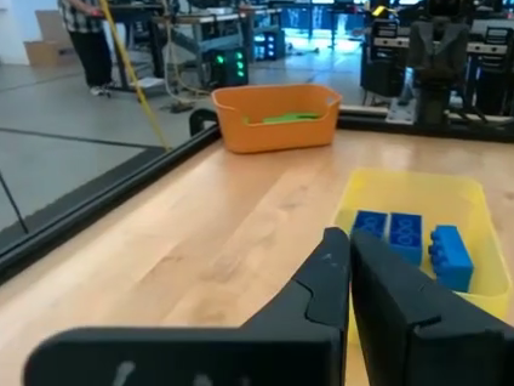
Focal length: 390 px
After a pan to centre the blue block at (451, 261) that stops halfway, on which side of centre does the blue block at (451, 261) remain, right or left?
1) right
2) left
1
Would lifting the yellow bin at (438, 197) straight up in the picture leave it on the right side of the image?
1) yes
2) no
1
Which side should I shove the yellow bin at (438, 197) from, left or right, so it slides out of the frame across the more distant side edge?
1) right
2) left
1
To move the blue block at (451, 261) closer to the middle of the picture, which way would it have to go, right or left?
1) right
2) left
2
